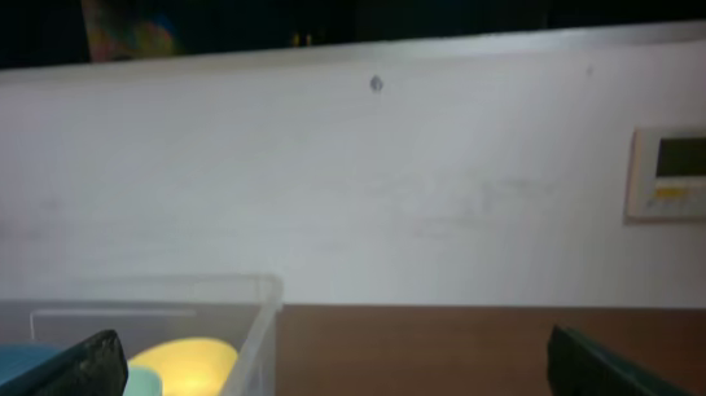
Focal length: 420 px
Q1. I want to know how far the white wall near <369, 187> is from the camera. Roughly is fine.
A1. approximately 618 mm

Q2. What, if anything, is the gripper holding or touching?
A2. Nothing visible

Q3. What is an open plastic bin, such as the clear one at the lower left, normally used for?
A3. It is normally used for storing or carrying items.

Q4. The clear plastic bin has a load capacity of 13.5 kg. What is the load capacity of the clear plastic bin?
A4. The load capacity of the clear plastic bin is 13.5 kg.

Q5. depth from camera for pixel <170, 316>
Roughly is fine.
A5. approximately 435 mm

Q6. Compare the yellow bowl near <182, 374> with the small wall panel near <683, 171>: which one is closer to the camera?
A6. the yellow bowl

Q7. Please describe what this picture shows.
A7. The picture shows a white wall with a small control panel on the right, a brown surface below it, and a clear bin containing a yellow object and bluish objects at the lower left, with dark gripper fingers at the bottom edge.

